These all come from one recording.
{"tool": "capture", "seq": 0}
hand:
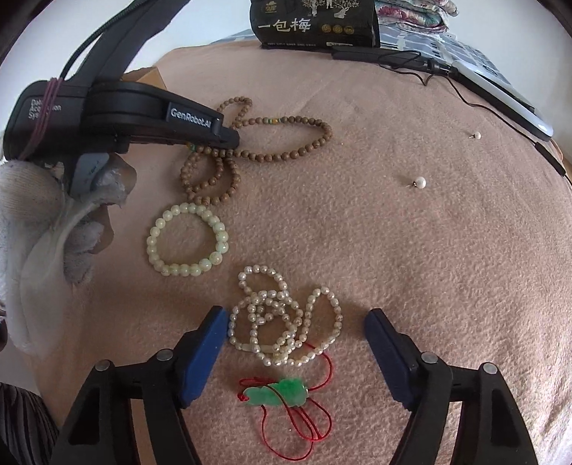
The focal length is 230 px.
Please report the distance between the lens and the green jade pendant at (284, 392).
9.1 centimetres

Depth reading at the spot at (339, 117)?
19.6 centimetres

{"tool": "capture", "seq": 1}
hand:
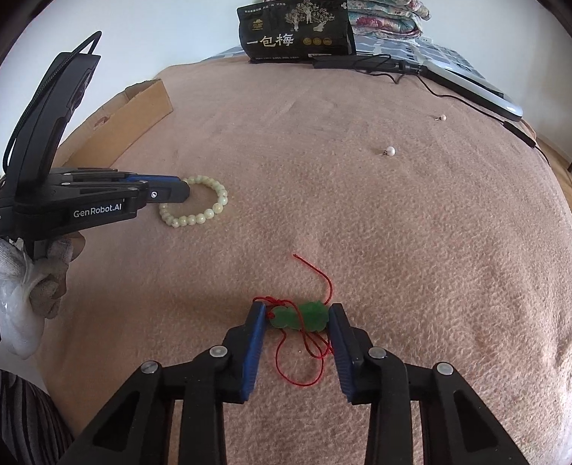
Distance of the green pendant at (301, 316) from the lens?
11.4 centimetres

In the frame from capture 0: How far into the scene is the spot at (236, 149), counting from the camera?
18.4 centimetres

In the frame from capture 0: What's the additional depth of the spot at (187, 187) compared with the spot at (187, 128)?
6.8 centimetres

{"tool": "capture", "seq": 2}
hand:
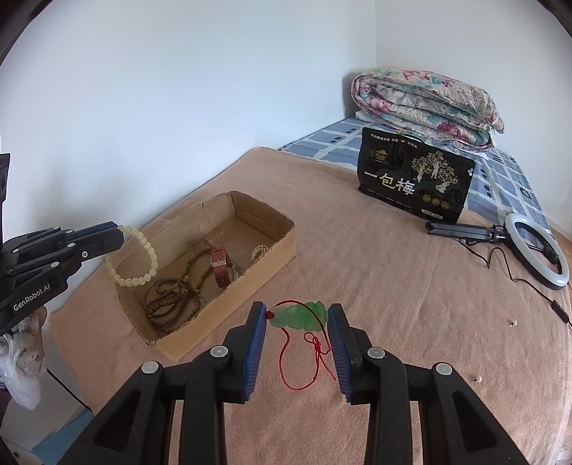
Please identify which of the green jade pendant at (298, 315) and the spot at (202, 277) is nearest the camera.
The green jade pendant at (298, 315)

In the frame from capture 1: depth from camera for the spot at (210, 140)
23.1 centimetres

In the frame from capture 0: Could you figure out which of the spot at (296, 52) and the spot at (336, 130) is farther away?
The spot at (296, 52)

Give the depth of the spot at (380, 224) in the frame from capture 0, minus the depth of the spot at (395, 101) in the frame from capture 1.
-11.6 centimetres

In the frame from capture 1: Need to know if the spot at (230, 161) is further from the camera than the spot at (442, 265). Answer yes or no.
Yes

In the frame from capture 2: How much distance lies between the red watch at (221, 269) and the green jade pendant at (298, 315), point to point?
19.6 centimetres

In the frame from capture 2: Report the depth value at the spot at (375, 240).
38.4 centimetres

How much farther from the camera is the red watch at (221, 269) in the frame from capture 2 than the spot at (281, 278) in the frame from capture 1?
15.9 centimetres

